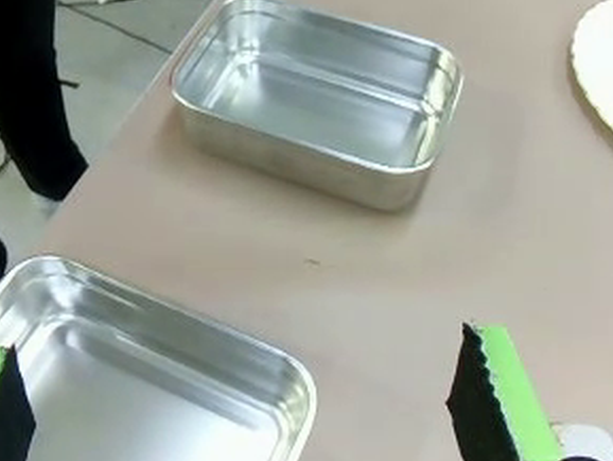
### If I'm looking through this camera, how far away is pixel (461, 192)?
53.4cm

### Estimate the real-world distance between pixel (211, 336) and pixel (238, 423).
5.5cm

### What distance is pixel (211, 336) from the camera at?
41.4cm

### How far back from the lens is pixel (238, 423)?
42.7cm

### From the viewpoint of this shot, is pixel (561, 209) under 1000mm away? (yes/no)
yes

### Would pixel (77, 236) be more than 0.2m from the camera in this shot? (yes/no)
yes

